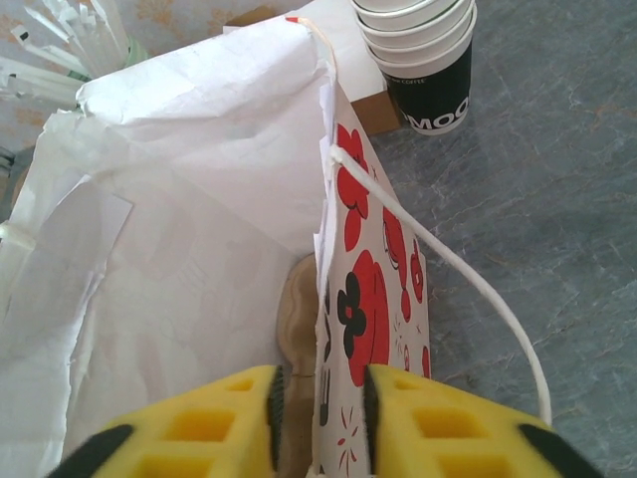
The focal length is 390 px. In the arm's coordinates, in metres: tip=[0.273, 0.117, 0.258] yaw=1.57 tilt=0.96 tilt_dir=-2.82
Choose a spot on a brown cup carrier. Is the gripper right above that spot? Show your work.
Brown cup carrier: at (300, 298)
Going straight down, the gripper lands at: (457, 406)
Gap right in the image ≈ -0.112 m
Gap up in the image ≈ 0.085 m
Image right, in the arm's axes = (cos(yaw), sin(yaw)) = (cos(1.57), sin(1.57)) = (0.001, 1.000)
Image up, in the arm's axes = (-sin(yaw), cos(yaw)) = (-1.000, 0.001)
Move = gap right × image right + gap up × image up = -0.112 × (0.001, 1.000) + 0.085 × (-1.000, 0.001) = (-0.085, -0.112) m
New position = tip + move = (0.273, 0.117) + (-0.085, -0.112) = (0.188, 0.005) m
Length of the move = √((-0.085)² + (-0.112)²) = 0.141 m
Lined up (within 0.02 m)? 0.141 ≥ 0.02, so no
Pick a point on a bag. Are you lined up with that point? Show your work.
Bag: at (173, 199)
Going straight down, the gripper lands at: (457, 406)
Gap right in the image ≈ -0.120 m
Gap up in the image ≈ 0.107 m
Image right, in the arm's axes = (cos(yaw), sin(yaw)) = (cos(1.57), sin(1.57)) = (0.001, 1.000)
Image up, in the arm's axes = (-sin(yaw), cos(yaw)) = (-1.000, 0.001)
Move = gap right × image right + gap up × image up = -0.120 × (0.001, 1.000) + 0.107 × (-1.000, 0.001) = (-0.107, -0.120) m
New position = tip + move = (0.273, 0.117) + (-0.107, -0.120) = (0.166, -0.003) m
Length of the move = √((-0.107)² + (-0.120)²) = 0.161 m
Lined up (within 0.02 m)? 0.161 ≥ 0.02, so no
